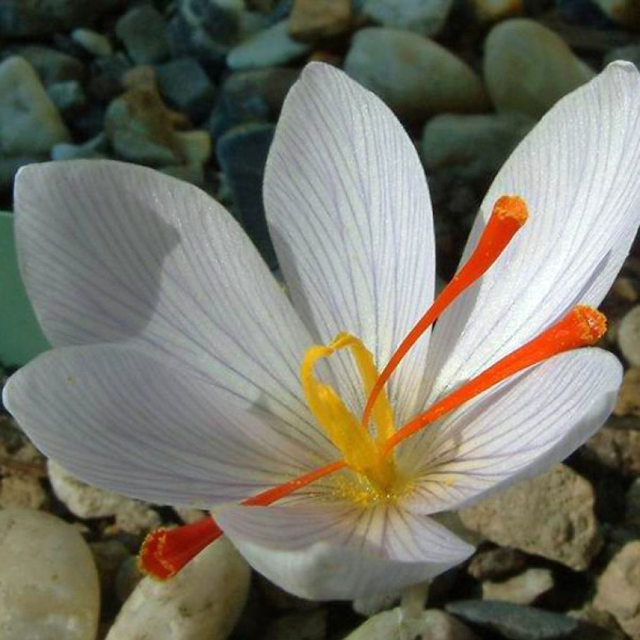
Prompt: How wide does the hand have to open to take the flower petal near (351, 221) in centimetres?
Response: 1.6 cm

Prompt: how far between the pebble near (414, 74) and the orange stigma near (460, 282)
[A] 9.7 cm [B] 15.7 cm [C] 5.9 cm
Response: A

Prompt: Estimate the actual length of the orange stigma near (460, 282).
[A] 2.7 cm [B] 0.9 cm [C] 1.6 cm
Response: A

